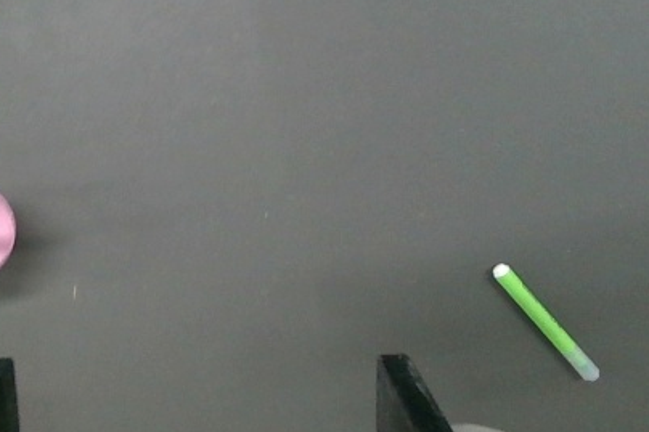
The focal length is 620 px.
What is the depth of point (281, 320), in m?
0.57
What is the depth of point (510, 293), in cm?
54.9
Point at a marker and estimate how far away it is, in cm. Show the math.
Location: (510, 281)
Edge pixels: (496, 266), (595, 380)
Span in pixels = √((595 − 496)² + (380 − 266)²) = 151 px
Physical span ≈ 13.7 cm
Depth = focal length × physical span ÷ span in pixels = 620 × 13.7 ÷ 151 = 56.3 cm
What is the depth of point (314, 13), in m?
0.55
